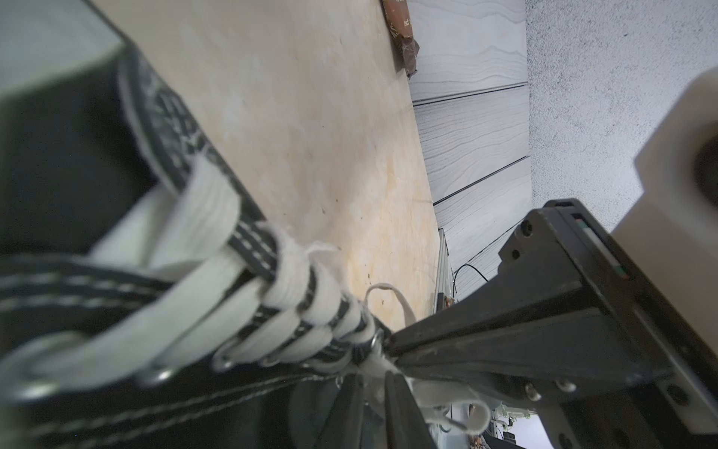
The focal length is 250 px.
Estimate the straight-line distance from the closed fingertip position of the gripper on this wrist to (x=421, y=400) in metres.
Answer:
0.024

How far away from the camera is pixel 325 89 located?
177 mm

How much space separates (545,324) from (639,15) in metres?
0.593

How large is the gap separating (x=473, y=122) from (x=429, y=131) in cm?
9.0

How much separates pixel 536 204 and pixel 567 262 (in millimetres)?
569

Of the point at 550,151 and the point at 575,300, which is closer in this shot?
the point at 575,300

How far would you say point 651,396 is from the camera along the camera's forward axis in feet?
0.269

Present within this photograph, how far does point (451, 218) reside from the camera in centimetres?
63.7

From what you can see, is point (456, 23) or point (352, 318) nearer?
point (352, 318)

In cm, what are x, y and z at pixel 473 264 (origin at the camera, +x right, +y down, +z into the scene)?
(29.2, 6.9, 68.8)

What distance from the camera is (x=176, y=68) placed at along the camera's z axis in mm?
83

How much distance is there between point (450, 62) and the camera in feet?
1.580

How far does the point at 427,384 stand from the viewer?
103 millimetres

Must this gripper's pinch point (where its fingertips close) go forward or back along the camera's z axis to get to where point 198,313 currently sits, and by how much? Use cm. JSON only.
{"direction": "back", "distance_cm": 4.5}

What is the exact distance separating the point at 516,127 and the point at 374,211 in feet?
1.438

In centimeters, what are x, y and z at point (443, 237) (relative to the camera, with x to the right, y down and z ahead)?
(19.6, 0.1, 64.5)

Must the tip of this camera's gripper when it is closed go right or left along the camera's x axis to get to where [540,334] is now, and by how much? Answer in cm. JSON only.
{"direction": "right", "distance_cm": 6.0}

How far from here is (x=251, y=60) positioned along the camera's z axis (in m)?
0.114

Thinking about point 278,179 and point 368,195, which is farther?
point 368,195

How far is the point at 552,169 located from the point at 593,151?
70 millimetres

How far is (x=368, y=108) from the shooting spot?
25.5 cm

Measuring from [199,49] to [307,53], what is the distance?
3.38 inches

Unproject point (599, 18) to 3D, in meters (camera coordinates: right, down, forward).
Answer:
(0.375, -0.332, 0.406)

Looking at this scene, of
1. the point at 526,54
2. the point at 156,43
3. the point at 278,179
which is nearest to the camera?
the point at 156,43

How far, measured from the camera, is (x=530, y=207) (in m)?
0.576

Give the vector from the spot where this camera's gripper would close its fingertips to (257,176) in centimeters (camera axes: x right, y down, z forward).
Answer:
(-4.8, -7.5, 1.5)

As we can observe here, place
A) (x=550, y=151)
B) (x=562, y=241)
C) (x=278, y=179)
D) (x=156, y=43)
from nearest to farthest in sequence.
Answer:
1. (x=156, y=43)
2. (x=562, y=241)
3. (x=278, y=179)
4. (x=550, y=151)
